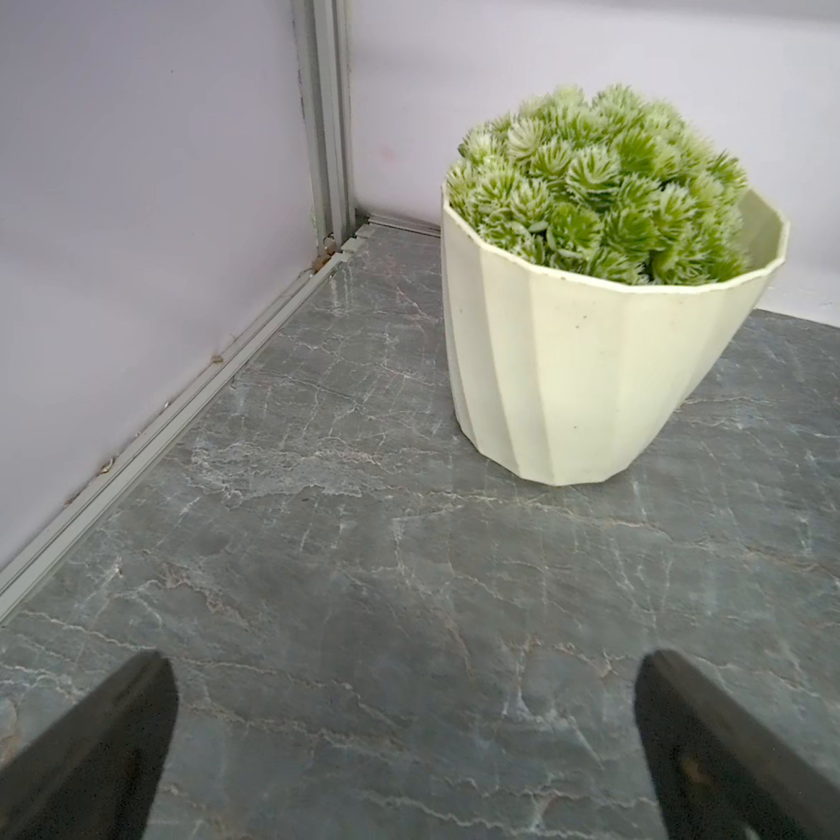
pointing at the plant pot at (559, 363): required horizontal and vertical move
6.1 centimeters right and 1.7 centimeters up
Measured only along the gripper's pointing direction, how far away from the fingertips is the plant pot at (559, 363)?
10.7 centimeters
